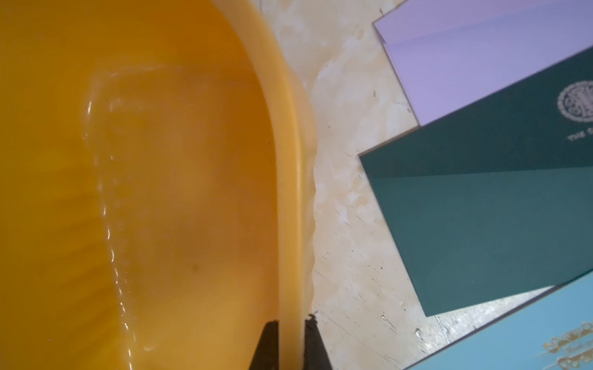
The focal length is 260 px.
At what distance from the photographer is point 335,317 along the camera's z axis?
0.196 m

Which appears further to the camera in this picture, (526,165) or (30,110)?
(526,165)

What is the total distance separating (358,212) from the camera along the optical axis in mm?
185

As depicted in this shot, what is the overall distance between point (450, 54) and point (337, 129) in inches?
3.03

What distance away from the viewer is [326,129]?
0.185 m

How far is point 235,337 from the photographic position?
5.89 inches

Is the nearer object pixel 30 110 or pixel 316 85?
pixel 30 110

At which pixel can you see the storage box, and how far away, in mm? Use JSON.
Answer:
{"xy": [290, 206], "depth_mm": 58}

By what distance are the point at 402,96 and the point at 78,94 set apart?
0.608 ft

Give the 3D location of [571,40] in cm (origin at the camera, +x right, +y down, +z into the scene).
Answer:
(14.7, -7.2, 14.8)

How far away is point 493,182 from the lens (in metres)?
0.163

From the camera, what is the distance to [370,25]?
0.173 metres

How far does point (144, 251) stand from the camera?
15.5cm

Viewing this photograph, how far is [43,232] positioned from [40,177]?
0.093 ft

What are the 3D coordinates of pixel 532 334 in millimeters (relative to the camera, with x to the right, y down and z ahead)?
(143, 86, 166)

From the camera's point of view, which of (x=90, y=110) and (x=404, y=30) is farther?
(x=404, y=30)

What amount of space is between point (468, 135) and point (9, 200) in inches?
9.70

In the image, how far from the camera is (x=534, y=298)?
164 millimetres
